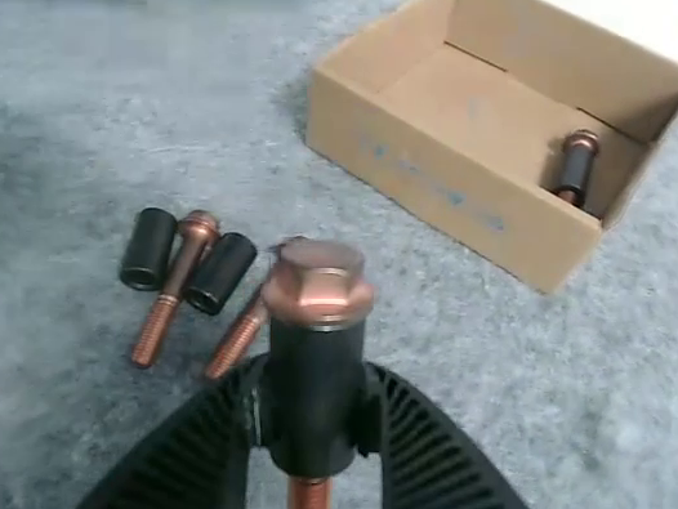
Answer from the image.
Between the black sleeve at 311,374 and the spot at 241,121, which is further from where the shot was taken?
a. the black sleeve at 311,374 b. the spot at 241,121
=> b
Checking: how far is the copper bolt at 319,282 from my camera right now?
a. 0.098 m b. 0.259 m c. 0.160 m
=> a
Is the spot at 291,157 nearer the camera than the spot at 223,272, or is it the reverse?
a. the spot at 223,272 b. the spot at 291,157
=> a
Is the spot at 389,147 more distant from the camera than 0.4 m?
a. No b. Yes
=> a
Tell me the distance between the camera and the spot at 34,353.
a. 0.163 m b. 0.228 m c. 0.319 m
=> b
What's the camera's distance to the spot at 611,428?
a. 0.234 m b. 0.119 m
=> a
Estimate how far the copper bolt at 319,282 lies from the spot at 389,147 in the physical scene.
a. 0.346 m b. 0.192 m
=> b
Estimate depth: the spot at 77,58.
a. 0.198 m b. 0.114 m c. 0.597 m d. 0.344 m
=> d
